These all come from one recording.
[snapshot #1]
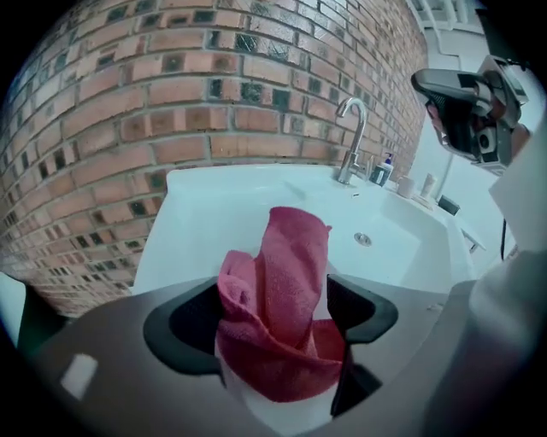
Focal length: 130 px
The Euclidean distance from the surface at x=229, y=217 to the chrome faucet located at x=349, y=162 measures 39.9cm.
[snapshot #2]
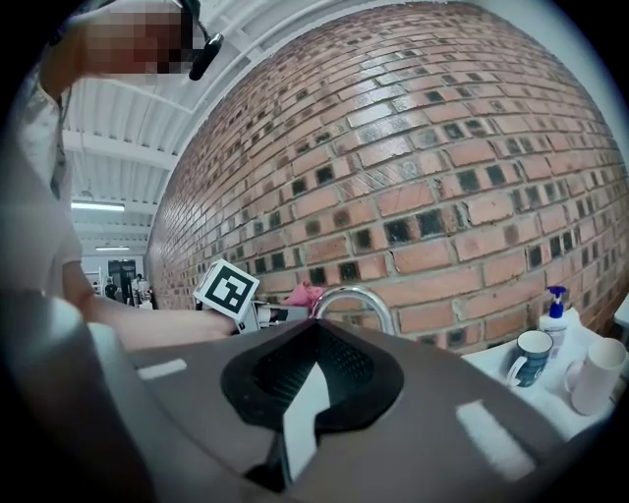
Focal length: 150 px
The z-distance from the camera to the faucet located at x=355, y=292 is 22.9cm.
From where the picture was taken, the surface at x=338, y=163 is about 32.9cm away.
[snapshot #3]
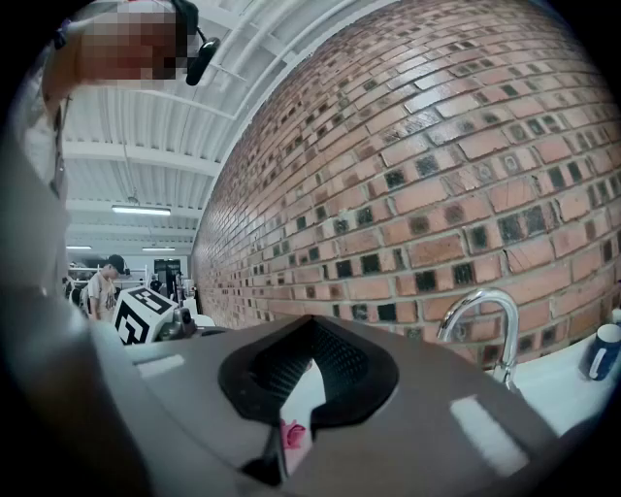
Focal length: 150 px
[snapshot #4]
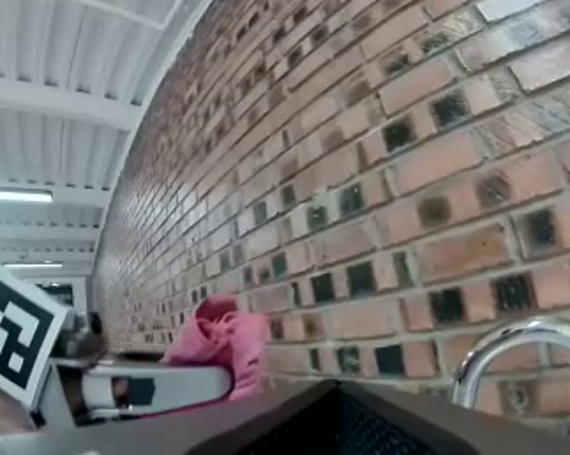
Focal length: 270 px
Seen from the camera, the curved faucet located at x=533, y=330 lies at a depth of 14.2cm.
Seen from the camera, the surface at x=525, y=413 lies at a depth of 18.0cm.
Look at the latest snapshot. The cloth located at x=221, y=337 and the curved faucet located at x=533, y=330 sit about 24.2cm from each other.
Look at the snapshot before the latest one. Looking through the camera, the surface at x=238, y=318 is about 99.1cm away.
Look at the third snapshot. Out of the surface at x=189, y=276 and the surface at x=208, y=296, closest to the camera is the surface at x=208, y=296.
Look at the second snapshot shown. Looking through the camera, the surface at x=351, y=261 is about 31.8cm away.
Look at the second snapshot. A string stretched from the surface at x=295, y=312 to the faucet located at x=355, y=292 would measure 10.7cm.
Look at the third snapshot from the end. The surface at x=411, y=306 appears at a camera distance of 25.8cm.
